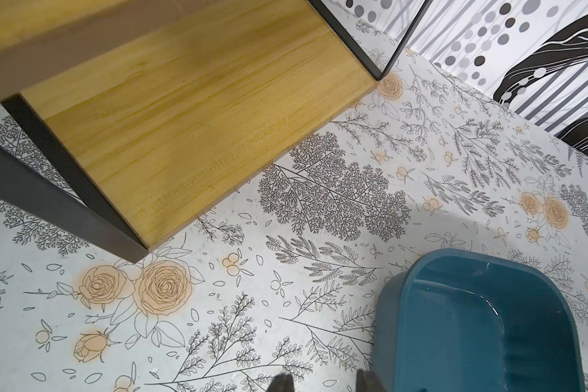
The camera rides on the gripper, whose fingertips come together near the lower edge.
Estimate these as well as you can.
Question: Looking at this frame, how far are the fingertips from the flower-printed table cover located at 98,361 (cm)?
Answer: Approximately 18.1 cm.

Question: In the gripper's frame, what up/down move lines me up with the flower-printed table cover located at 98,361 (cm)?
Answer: Down 7.3 cm.

